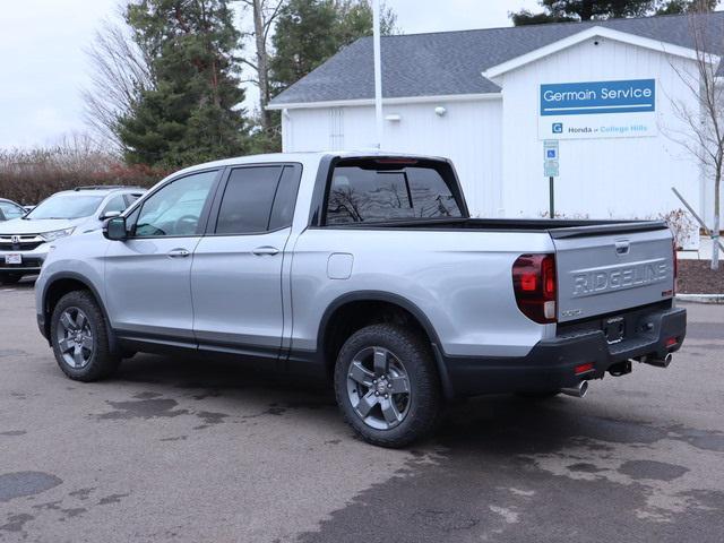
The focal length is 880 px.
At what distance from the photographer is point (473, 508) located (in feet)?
14.6

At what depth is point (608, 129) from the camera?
19.7 meters

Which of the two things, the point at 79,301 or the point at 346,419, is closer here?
the point at 346,419

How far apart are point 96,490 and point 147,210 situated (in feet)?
9.24

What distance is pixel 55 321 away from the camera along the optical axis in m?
7.58

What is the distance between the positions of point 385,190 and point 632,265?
6.22 ft

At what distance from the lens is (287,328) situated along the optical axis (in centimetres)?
588

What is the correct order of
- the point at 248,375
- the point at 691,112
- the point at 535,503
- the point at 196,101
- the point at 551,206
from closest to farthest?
1. the point at 535,503
2. the point at 248,375
3. the point at 551,206
4. the point at 691,112
5. the point at 196,101

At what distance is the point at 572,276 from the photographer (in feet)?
16.2

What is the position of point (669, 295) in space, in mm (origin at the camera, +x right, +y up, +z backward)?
(2081, -165, -5938)

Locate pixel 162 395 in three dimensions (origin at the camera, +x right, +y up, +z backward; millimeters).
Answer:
(-1598, -991, -7012)

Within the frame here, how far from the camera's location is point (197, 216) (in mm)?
6605

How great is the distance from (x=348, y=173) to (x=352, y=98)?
58.9ft

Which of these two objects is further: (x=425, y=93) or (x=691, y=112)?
(x=425, y=93)

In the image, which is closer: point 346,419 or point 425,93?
point 346,419

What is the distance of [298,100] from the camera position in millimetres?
24266

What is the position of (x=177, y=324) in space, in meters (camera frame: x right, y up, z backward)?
(-1.39, -0.40, -6.59)

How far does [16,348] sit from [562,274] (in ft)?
20.8

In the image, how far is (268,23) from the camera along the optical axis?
40875 millimetres

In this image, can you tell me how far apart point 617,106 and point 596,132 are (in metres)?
0.71

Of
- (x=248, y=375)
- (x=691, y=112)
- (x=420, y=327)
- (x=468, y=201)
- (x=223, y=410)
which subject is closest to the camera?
(x=420, y=327)

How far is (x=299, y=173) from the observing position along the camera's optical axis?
6.06m

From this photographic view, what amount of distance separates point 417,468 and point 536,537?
1.14 m
